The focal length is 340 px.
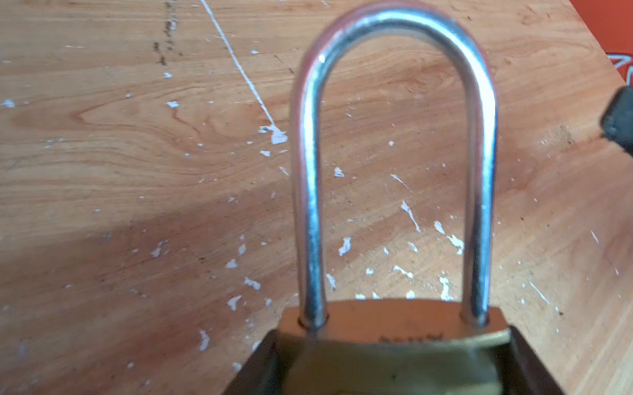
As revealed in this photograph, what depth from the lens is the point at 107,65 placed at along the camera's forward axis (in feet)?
0.676

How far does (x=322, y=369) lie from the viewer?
0.077m

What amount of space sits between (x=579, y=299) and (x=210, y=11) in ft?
1.125

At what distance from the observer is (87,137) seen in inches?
7.56

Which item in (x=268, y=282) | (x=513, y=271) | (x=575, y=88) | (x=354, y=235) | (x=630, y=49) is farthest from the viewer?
(x=630, y=49)

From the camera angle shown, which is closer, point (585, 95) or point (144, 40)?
point (144, 40)

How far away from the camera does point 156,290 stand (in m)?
0.180

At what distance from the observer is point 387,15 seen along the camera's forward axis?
6.5 cm

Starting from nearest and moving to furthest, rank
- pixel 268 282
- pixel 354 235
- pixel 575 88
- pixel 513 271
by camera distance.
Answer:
1. pixel 268 282
2. pixel 354 235
3. pixel 513 271
4. pixel 575 88

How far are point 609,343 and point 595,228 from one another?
96 mm

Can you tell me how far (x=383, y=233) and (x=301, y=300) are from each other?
0.468 ft

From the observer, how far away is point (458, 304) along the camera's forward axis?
8.6 centimetres

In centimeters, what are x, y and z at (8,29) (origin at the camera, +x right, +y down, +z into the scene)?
(-14.9, -8.0, 19.8)

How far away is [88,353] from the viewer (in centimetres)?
16.7

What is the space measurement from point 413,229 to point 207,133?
139 mm

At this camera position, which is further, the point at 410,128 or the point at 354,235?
the point at 410,128

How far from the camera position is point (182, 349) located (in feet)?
0.576

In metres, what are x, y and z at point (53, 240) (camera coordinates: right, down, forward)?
(-0.108, 0.015, 0.176)

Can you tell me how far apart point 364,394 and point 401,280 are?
0.148m

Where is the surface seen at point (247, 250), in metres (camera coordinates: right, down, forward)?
(-0.033, 0.024, 0.196)

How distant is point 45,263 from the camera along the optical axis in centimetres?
17.3

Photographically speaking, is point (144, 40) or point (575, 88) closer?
point (144, 40)

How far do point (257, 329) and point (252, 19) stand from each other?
0.617 feet
